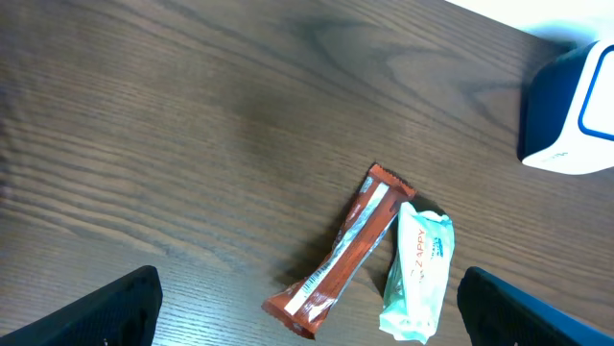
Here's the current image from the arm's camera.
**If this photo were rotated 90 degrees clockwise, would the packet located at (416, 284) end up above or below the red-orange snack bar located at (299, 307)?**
below

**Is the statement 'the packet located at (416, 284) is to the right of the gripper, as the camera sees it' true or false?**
true

